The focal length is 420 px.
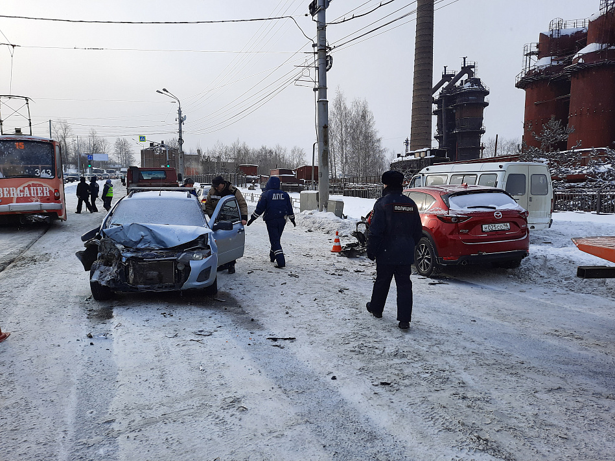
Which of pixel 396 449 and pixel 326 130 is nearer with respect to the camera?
pixel 396 449

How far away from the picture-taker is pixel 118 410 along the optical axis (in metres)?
3.09

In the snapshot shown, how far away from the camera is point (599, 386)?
352 centimetres

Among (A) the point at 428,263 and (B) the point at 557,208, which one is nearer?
(A) the point at 428,263

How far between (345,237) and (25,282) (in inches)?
315

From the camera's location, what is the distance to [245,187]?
58.3 m

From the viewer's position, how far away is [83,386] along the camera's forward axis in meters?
3.45

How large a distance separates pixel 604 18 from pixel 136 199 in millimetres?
42354

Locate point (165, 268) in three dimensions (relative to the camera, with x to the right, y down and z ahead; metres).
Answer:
(-1.85, 0.49, 5.44)

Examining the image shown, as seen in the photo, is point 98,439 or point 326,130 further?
point 326,130

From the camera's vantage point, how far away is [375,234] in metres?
4.89

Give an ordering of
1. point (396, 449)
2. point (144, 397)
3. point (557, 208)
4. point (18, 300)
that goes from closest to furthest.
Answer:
point (396, 449), point (144, 397), point (18, 300), point (557, 208)

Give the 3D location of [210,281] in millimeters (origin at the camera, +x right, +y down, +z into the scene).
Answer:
(-1362, 727, 5876)

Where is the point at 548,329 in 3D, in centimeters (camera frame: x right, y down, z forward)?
(290, 119, 501)

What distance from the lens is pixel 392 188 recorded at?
197 inches

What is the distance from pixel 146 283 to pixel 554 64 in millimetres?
46557

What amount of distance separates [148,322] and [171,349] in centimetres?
94

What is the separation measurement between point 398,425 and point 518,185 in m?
10.7

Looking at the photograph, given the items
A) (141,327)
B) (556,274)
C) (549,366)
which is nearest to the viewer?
(549,366)

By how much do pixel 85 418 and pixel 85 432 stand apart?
176 mm

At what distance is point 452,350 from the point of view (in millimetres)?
4292

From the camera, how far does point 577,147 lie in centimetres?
3467

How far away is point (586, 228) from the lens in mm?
13531
